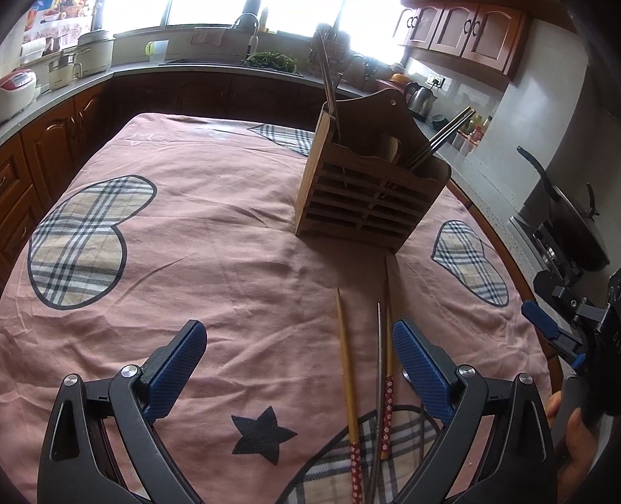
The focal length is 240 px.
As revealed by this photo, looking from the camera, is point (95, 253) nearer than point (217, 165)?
Yes

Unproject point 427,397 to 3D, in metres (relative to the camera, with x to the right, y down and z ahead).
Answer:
(0.046, 0.056, 0.073)

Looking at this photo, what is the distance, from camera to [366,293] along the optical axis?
9.68 inches

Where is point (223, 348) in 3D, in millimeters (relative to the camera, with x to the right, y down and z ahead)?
(-64, 73, 163)

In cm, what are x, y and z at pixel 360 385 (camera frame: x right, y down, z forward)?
(4.2, 11.0, 17.6)

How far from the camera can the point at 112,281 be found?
16.0 cm

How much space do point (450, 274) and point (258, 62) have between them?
4.680ft

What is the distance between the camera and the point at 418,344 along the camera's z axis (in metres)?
0.091

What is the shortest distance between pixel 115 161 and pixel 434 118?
1538 millimetres

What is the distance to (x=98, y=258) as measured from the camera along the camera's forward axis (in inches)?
6.54

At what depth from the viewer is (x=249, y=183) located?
1.028 ft

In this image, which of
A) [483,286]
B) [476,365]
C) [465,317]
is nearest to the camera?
[476,365]

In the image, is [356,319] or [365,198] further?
[365,198]

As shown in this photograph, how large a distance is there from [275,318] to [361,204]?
0.146 m

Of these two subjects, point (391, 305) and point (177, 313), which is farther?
point (391, 305)

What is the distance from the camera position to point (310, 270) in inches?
9.63

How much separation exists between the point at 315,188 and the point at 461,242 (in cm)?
31.7

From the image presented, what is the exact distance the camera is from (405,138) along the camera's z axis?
249 mm

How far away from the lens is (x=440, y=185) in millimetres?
233

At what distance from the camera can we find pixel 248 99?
1036mm

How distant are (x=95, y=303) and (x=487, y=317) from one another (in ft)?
1.511

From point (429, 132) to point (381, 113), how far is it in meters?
0.998

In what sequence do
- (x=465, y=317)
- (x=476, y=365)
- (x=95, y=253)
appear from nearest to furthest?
1. (x=95, y=253)
2. (x=476, y=365)
3. (x=465, y=317)
